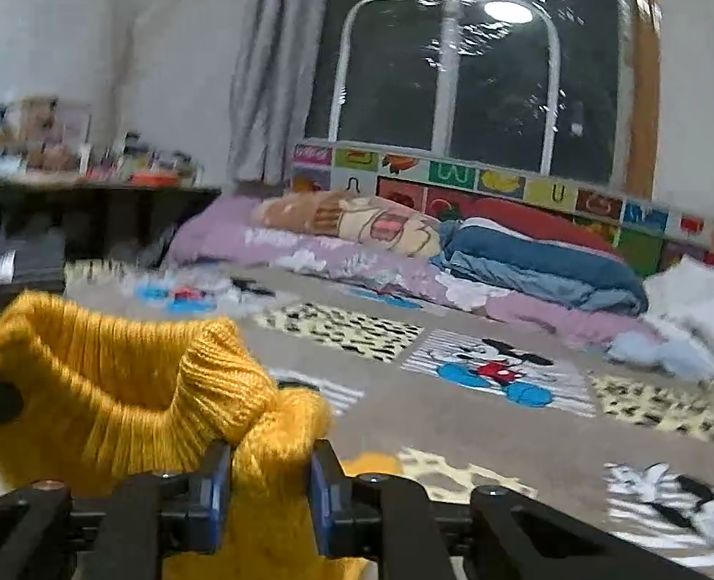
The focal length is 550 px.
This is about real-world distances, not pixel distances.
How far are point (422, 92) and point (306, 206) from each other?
0.673 m

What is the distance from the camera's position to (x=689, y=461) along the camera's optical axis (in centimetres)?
60.0

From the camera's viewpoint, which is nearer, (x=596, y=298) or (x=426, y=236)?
(x=596, y=298)

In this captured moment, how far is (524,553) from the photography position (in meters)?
0.067

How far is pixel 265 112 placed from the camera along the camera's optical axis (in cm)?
201.4

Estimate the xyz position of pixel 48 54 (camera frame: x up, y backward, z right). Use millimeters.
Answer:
(1044, -1914, -1269)

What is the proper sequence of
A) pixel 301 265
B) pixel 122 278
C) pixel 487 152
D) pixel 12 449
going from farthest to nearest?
pixel 487 152 → pixel 301 265 → pixel 122 278 → pixel 12 449

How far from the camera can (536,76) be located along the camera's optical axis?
5.957ft

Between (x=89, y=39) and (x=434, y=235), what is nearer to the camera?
(x=434, y=235)

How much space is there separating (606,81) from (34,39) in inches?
88.61

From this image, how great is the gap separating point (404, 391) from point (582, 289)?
0.854 m

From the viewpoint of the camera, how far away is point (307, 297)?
1251 mm

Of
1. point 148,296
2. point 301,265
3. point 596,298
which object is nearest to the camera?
point 148,296

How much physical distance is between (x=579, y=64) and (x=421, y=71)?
1.966 ft

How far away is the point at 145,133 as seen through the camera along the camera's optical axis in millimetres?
2319

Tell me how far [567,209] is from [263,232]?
103.1cm

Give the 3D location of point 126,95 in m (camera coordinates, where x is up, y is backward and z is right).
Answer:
(0.951, -2.340, -1.068)

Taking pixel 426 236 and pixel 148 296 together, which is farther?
pixel 426 236

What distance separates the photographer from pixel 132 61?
90.75 inches

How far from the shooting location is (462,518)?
3.35 inches

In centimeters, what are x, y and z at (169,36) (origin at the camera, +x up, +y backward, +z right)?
(118.7, -222.5, -82.0)

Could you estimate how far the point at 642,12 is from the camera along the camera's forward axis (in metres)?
1.644

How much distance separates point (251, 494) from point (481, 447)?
506 mm
